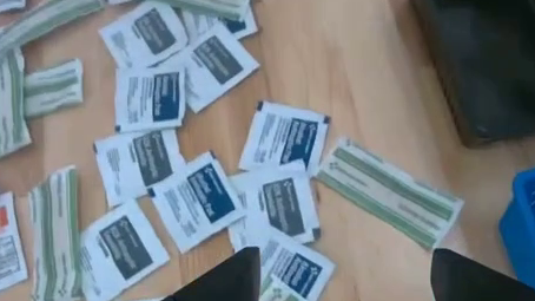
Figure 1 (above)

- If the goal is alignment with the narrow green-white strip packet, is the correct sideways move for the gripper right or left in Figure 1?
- right
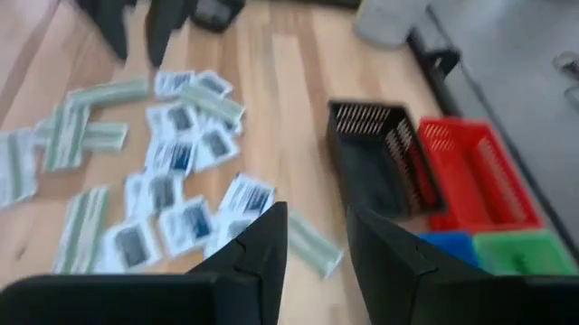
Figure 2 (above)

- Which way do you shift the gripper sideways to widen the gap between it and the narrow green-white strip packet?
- right
